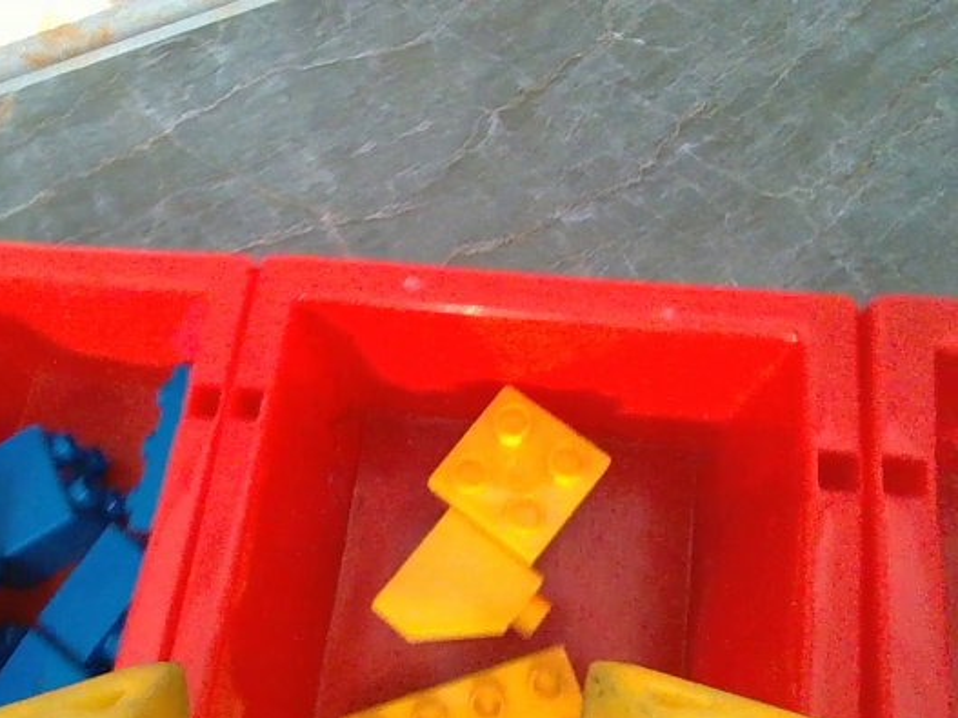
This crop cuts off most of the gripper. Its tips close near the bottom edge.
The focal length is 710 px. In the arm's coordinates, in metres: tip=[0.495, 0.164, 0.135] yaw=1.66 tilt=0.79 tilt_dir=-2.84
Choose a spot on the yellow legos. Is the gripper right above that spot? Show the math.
Yellow legos: at (518, 469)
Spot straight below the gripper: (463, 678)
Offset right in the image ≈ 0.017 m
Offset up in the image ≈ 0.048 m
Image right, in the arm's axes = (cos(yaw), sin(yaw)) = (cos(1.66), sin(1.66)) = (-0.089, 0.996)
Image up, in the arm's axes = (-sin(yaw), cos(yaw)) = (-0.996, -0.089)
Move = offset right × image right + offset up × image up = 0.017 × (-0.089, 0.996) + 0.048 × (-0.996, -0.089) = (-0.049, 0.013) m
New position = tip + move = (0.495, 0.164) + (-0.049, 0.013) = (0.446, 0.177) m
Distance to move = √((-0.049)² + 0.013²) = 0.051 m
Lined up (within 0.02 m)? 0.051 ≥ 0.02, so no
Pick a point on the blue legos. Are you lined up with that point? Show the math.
Blue legos: at (13, 509)
Spot straight below the gripper: (463, 678)
Offset right in the image ≈ -0.122 m
Offset up in the image ≈ 0.045 m
Image right, in the arm's axes = (cos(yaw), sin(yaw)) = (cos(1.66), sin(1.66)) = (-0.089, 0.996)
Image up, in the arm's axes = (-sin(yaw), cos(yaw)) = (-0.996, -0.089)
Move = offset right × image right + offset up × image up = -0.122 × (-0.089, 0.996) + 0.045 × (-0.996, -0.089) = (-0.034, -0.126) m
New position = tip + move = (0.495, 0.164) + (-0.034, -0.126) = (0.461, 0.038) m
Distance to move = √((-0.034)² + (-0.126)²) = 0.131 m
Lined up (within 0.02 m)? 0.131 ≥ 0.02, so no
